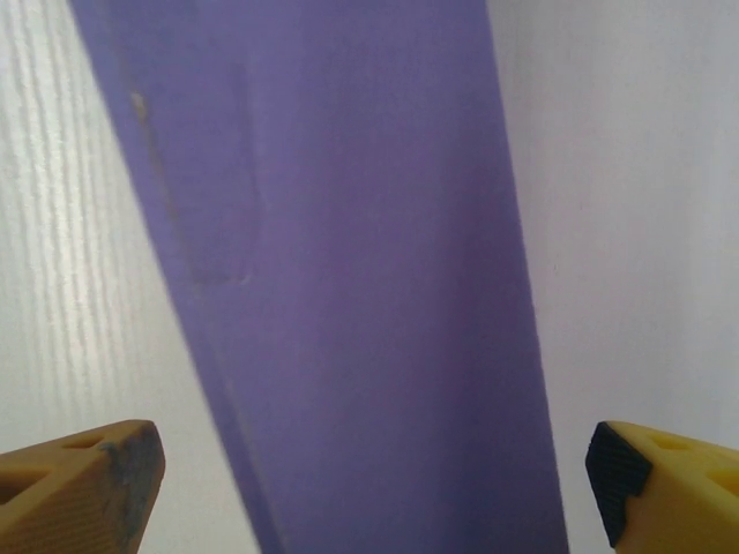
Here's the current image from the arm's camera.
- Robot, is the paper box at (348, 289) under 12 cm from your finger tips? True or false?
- True.
